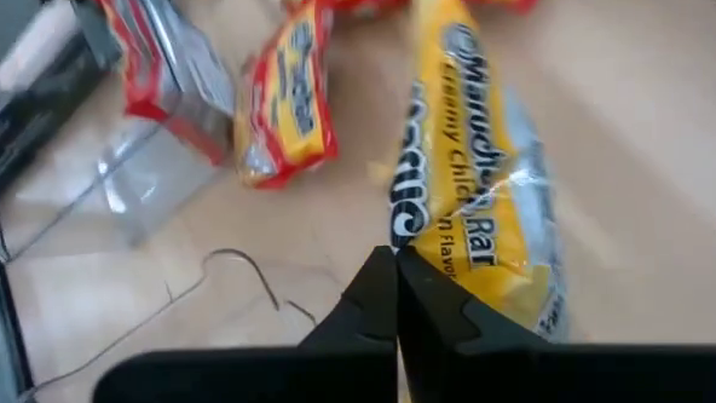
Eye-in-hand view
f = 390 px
deeper object, pixel (341,130) vs pixel (272,398) = pixel (341,130)
depth to pixel (310,35) = 28.9 centimeters
pixel (39,252) farther than pixel (339,281) by = 17.9 centimeters
depth at pixel (680,35) = 23.8 centimeters
pixel (380,134) depth = 31.6 centimeters
